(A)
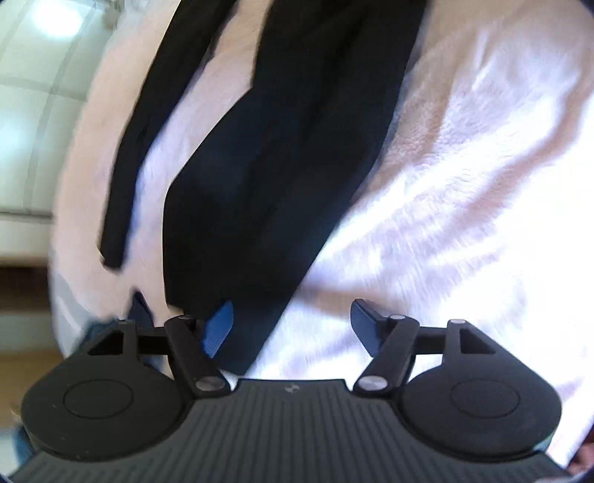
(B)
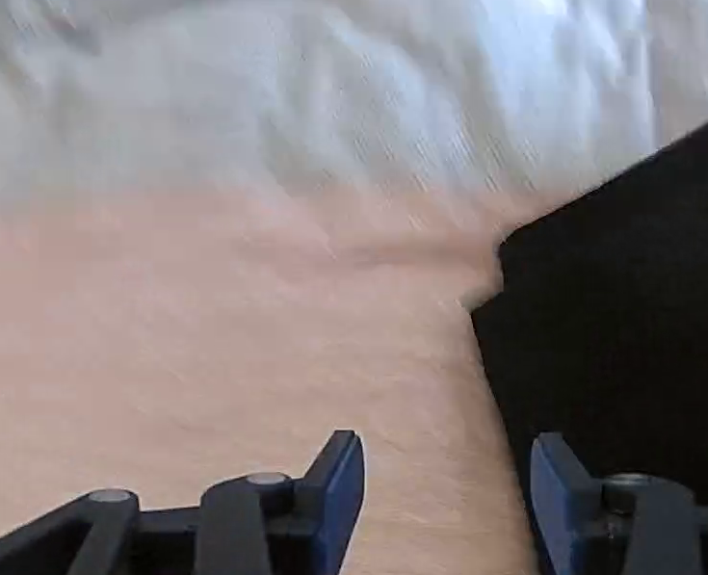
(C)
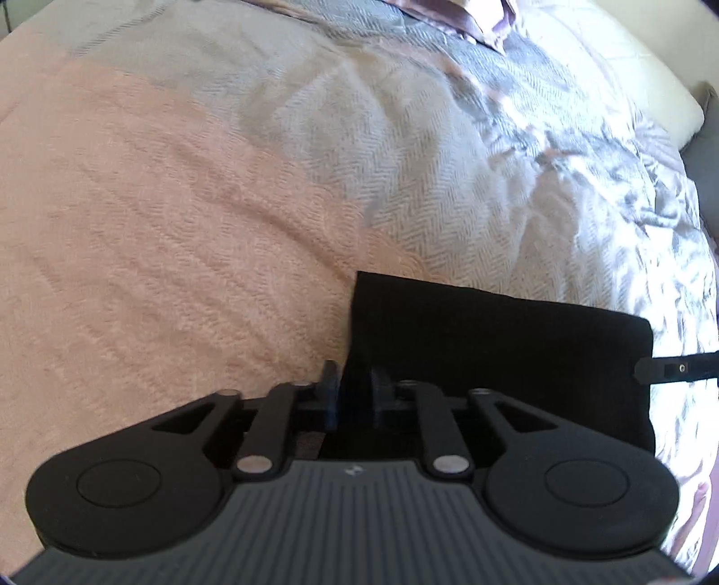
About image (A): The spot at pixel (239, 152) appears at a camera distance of twenty-two centimetres.
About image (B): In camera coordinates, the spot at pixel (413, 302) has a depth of thirty-eight centimetres.
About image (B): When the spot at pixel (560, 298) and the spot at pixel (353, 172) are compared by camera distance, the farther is the spot at pixel (353, 172).
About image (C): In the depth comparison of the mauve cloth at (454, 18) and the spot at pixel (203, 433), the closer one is the spot at pixel (203, 433).
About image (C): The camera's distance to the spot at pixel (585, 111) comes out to thirty-nine centimetres.
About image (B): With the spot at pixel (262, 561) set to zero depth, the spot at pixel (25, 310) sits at forty-three centimetres.
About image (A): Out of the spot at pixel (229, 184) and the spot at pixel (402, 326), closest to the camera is the spot at pixel (402, 326).
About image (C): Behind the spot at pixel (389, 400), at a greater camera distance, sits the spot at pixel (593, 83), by thirty-three centimetres.
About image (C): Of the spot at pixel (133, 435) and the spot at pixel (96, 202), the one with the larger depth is the spot at pixel (96, 202).
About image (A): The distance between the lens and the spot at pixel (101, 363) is six centimetres.
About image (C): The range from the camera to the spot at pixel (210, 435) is seven centimetres.
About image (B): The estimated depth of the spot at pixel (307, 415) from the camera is thirty-eight centimetres.
